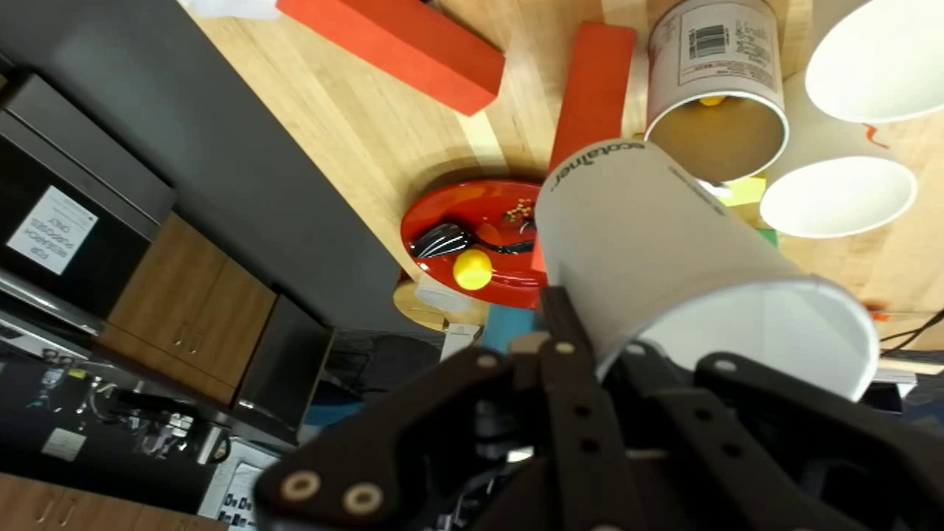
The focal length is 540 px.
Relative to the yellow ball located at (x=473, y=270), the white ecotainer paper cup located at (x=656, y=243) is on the right in the image.
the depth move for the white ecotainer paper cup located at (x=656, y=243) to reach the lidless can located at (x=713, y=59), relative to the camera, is farther
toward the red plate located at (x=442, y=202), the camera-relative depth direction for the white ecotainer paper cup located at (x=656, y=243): farther
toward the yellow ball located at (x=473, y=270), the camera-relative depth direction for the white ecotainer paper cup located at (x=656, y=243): farther
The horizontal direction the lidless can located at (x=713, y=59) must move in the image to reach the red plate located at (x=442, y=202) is left.
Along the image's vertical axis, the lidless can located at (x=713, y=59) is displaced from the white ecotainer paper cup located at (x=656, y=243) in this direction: up.
